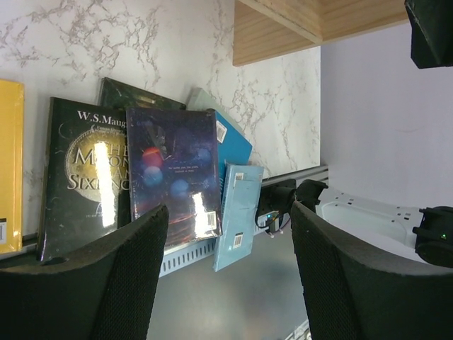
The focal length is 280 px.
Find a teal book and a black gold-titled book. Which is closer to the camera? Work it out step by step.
Teal book: at (243, 182), depth ≈ 58.4 cm
Black gold-titled book: at (85, 197), depth ≈ 39.4 cm
Compare the depths: 39.4 < 58.4
Answer: black gold-titled book
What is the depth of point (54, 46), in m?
0.38
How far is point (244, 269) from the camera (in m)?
0.69
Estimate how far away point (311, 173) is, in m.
0.87
